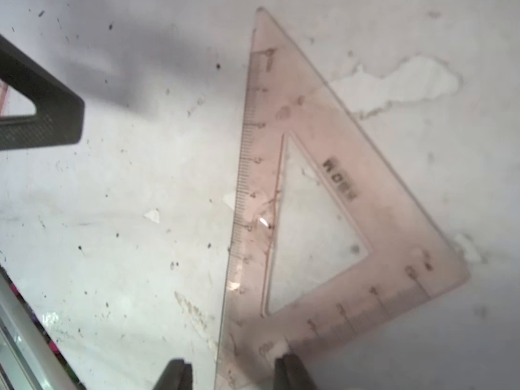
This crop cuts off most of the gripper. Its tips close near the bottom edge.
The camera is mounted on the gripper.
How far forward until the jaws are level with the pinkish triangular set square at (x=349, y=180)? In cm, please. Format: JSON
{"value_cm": 1.6}
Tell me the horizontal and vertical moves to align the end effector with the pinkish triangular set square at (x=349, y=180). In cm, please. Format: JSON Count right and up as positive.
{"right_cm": 3.1, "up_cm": 5.2}
